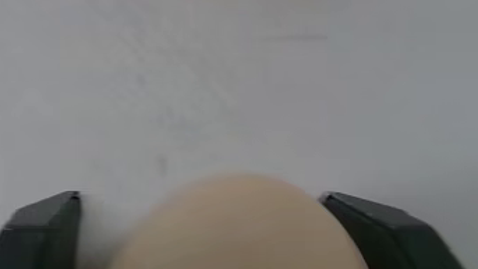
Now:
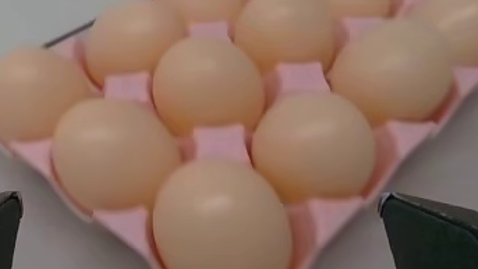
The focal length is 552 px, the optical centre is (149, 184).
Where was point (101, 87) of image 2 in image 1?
out of view
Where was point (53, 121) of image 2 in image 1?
out of view
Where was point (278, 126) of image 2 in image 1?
out of view
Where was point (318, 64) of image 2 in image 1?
out of view
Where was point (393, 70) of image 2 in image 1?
out of view
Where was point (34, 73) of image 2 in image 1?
out of view
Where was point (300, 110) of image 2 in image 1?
out of view
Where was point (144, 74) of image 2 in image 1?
out of view
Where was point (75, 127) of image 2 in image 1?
out of view
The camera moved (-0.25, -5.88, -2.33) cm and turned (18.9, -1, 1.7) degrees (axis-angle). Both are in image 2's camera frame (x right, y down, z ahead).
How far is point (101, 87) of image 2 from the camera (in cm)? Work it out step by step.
In image 1: out of view, so can't triangulate
Depth by eye ≈ 20.9 cm
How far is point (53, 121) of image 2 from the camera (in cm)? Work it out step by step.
In image 1: out of view, so can't triangulate
Depth by eye ≈ 18.3 cm
